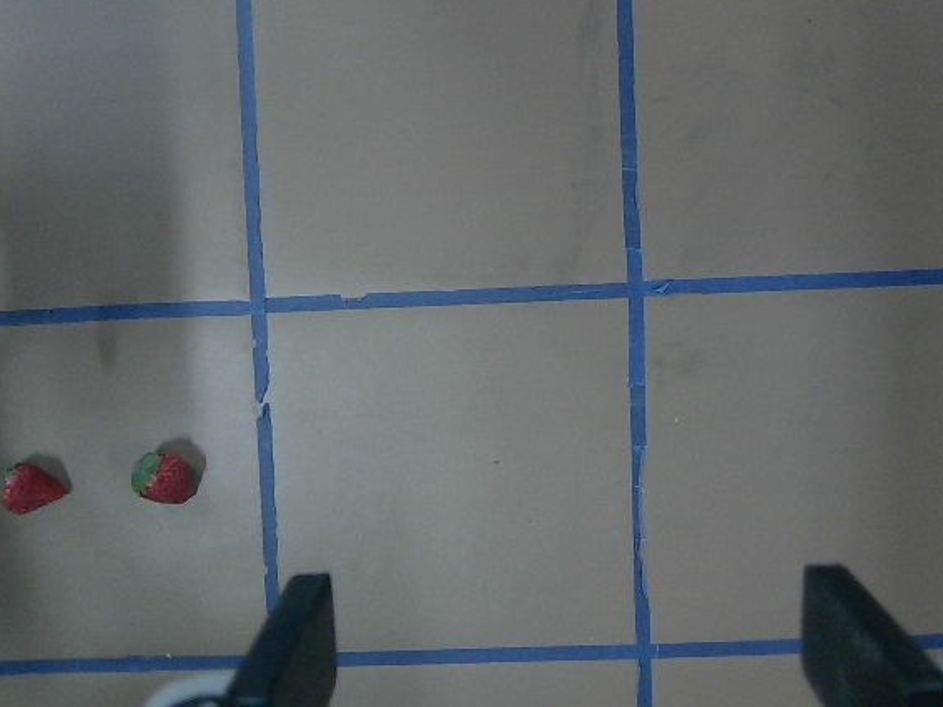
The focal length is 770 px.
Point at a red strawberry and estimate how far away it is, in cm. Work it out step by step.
Pixel: (27, 486)
Endpoints: (4, 476), (46, 504)
Span in pixels = √((46 − 4)² + (504 − 476)²) = 50 px
Actual span ≈ 3.0 cm
Distance from the camera = focal length × actual span / span in pixels = 770 × 3.0 / 50 = 46.2 cm
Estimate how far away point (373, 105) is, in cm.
48.8
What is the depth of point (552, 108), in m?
0.486
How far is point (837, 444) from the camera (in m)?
0.492
